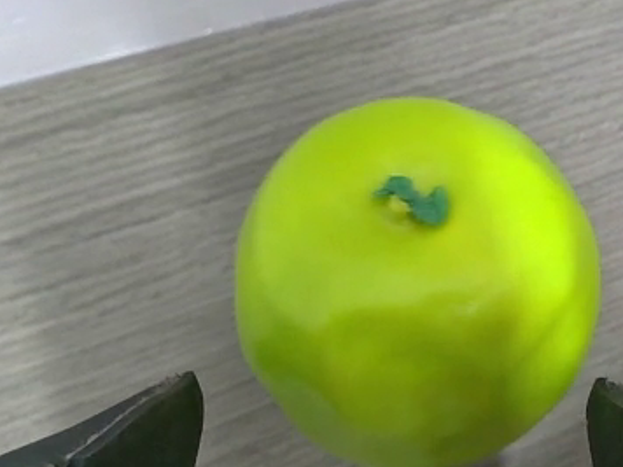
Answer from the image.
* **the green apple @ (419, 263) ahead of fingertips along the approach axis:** 11mm
